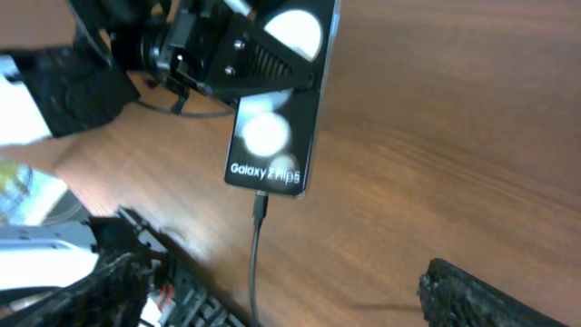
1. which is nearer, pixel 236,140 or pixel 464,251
Pixel 236,140.
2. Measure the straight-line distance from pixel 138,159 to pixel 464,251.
649 mm.
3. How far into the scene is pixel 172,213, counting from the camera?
560 mm.
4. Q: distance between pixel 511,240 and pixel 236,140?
348 mm.
